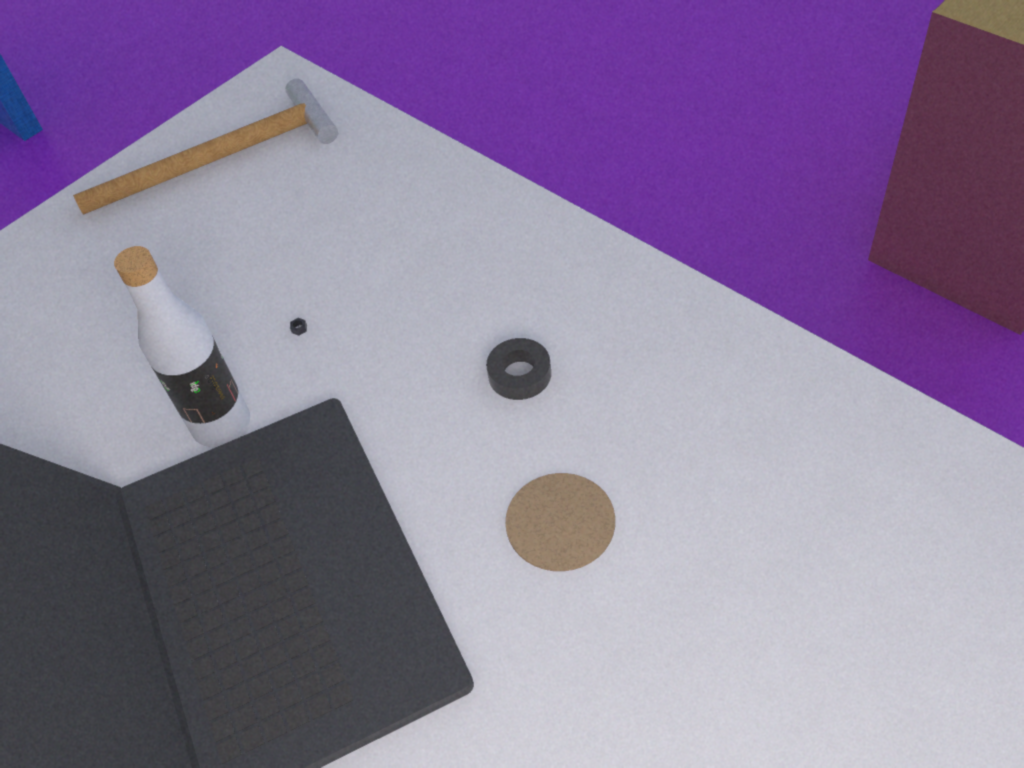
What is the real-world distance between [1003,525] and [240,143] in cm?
93.4

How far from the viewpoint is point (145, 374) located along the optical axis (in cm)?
108.1

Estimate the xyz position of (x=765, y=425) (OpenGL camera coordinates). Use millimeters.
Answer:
(236, -39, -974)

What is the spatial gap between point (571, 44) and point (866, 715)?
226.0 cm

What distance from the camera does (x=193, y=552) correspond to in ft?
3.06

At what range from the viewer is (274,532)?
937mm

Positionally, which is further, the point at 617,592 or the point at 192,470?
the point at 192,470

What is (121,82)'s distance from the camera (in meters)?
2.83

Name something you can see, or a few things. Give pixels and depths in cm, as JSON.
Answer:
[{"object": "hammer", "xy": [216, 149], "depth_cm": 126.0}, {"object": "coaster", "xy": [560, 522], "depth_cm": 92.7}]

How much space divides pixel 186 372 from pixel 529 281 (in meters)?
0.37

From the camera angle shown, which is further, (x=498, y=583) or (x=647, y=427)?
(x=647, y=427)

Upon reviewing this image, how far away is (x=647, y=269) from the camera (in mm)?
1106

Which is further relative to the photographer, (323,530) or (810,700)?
(323,530)

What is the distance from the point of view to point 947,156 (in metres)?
1.89

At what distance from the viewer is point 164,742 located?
80.1 centimetres

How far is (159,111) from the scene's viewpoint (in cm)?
273.4

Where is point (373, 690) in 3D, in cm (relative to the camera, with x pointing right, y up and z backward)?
(-11.1, -24.6, -84.1)

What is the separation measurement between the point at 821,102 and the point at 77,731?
2.27 metres
